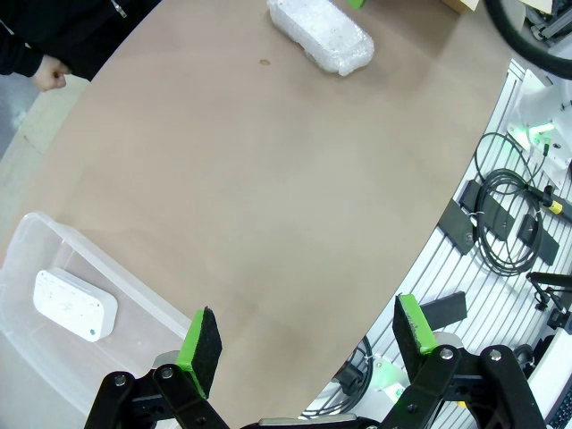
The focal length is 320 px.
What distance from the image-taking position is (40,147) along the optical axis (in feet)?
4.14

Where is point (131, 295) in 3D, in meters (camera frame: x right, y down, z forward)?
(-0.181, 0.091, 0.345)

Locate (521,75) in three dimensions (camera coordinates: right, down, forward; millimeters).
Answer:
(623, -378, 631)

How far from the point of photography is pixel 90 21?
45.2 cm

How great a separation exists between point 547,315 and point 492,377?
85.6 centimetres

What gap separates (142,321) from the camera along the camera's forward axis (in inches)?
17.21

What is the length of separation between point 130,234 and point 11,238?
0.875ft

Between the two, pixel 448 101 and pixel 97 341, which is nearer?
pixel 97 341

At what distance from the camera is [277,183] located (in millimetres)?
455

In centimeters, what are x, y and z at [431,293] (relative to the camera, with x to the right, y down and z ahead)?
(30.0, 15.4, 60.9)

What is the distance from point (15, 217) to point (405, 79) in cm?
71.4

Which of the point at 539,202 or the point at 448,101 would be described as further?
the point at 539,202

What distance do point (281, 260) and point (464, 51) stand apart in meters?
0.50

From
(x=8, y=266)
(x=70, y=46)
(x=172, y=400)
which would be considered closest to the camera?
(x=172, y=400)

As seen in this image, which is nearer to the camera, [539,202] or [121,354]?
[121,354]

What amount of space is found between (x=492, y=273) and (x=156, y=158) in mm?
707

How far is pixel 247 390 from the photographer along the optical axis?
1.445 feet

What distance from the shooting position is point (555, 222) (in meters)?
0.62

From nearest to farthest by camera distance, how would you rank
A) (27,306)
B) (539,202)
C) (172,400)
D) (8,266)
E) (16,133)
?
(172,400), (8,266), (27,306), (539,202), (16,133)

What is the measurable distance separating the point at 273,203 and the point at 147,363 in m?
0.31

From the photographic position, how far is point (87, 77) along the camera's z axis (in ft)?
2.10

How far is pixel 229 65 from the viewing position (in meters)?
0.46

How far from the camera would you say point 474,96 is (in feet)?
1.56
